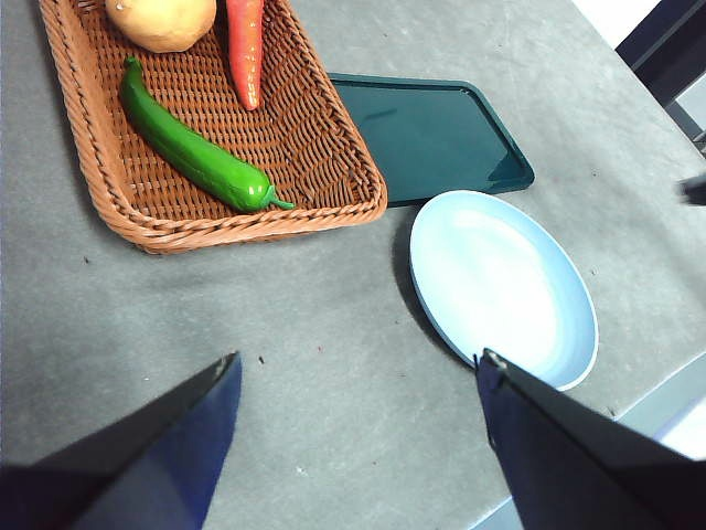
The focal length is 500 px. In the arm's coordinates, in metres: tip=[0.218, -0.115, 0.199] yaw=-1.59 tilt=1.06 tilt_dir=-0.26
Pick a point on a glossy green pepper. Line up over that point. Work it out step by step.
Glossy green pepper: pixel (199, 155)
Spot straight below the gripper: (218, 513)
Offset right in the image ≈ -0.060 m
Offset up in the image ≈ 0.207 m
Image right, in the arm's axes = (cos(yaw), sin(yaw)) = (cos(-1.59), sin(-1.59)) = (-0.019, -1.000)
Image up, in the arm's axes = (-sin(yaw), cos(yaw)) = (1.000, -0.019)
Move = offset right * image right + offset up * image up = -0.060 * (-0.019, -1.000) + 0.207 * (1.000, -0.019) = (0.208, 0.056) m
New position = tip + move = (0.218, -0.115) + (0.208, 0.056) = (0.426, -0.059) m
Distance to move = sqrt(0.208^2 + 0.056^2) = 0.215 m
Lined up already (within 0.02 m)? 0.215 >= 0.02, so no
